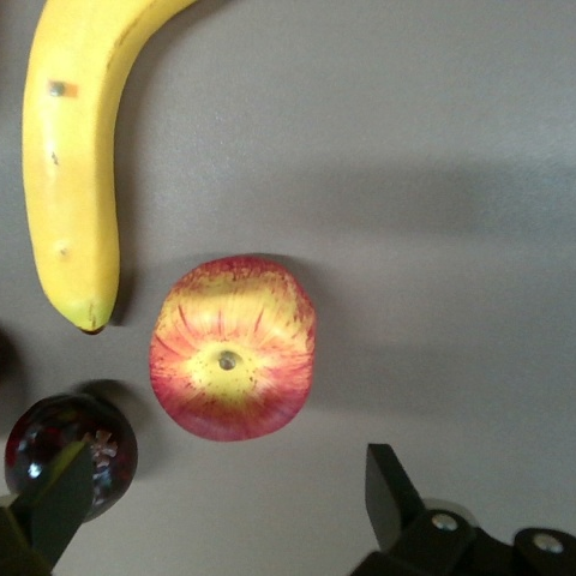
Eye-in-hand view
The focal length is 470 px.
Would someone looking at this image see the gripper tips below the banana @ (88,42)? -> Yes.
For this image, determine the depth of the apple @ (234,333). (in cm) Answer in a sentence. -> Measured from the camera, the apple @ (234,333) is 16.6 centimeters away.
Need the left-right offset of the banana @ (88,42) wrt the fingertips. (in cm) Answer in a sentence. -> The side offset from the fingertips to the banana @ (88,42) works out to 5.5 centimeters to the left.
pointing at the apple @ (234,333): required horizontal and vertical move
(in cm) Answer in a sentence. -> Pointing the fingers straight at the apple @ (234,333) calls for a shift of 0.2 centimeters to the right and 4.8 centimeters up.
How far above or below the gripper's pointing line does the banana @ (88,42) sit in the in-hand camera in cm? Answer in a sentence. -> In tool coordinates, the vertical delta from the gripper's pointing axis to the banana @ (88,42) is 15.6 centimeters up.
